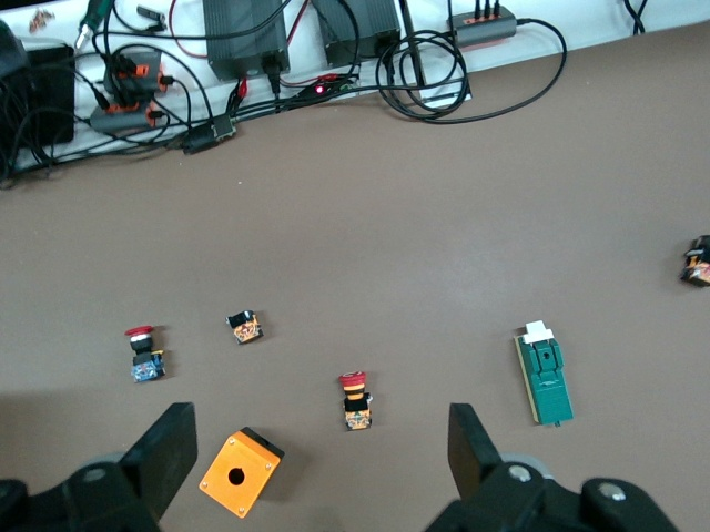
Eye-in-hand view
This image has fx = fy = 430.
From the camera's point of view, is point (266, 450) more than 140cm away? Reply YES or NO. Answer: NO
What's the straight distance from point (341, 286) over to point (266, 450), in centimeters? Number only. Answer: 25.0
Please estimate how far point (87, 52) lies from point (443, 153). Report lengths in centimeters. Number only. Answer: 62.7
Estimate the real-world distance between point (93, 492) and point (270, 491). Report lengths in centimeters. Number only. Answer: 57.2
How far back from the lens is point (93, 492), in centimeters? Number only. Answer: 9.9
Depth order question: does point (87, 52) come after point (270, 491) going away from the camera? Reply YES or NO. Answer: YES
